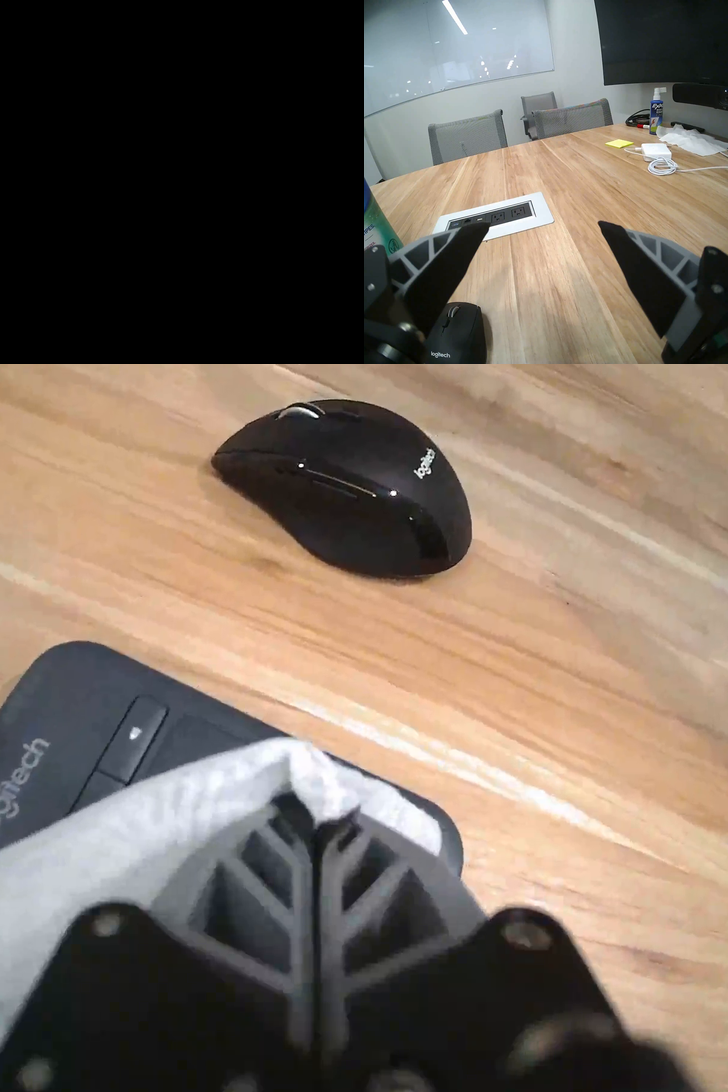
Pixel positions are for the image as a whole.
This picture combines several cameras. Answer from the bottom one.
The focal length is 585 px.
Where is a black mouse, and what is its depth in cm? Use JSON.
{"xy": [348, 487], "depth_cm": 20.6}
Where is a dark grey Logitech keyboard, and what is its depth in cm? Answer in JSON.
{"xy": [44, 758], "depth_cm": 14.9}
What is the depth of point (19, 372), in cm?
24.2
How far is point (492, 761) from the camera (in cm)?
20.6
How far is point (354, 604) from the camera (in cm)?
22.4
